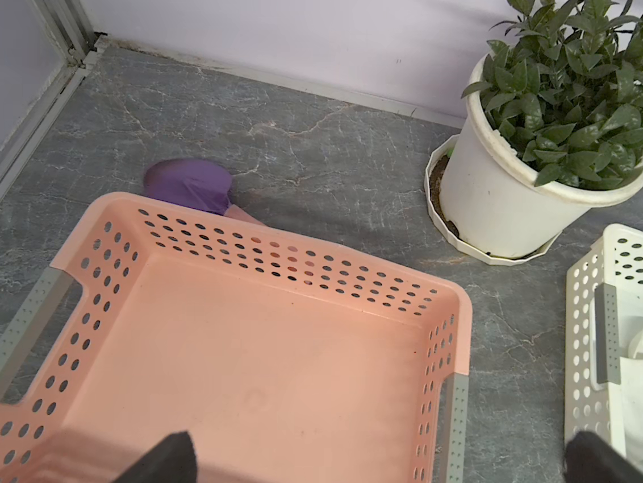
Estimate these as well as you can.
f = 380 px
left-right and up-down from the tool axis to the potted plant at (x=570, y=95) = Right 161 millimeters / up 44 millimeters.
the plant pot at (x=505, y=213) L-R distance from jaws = Right 121 millimeters.
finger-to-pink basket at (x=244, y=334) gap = 270 millimeters.
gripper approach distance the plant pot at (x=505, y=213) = 257 millimeters.
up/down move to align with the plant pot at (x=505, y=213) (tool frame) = Down 50 millimeters.
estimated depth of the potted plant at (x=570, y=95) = 312 millimeters.
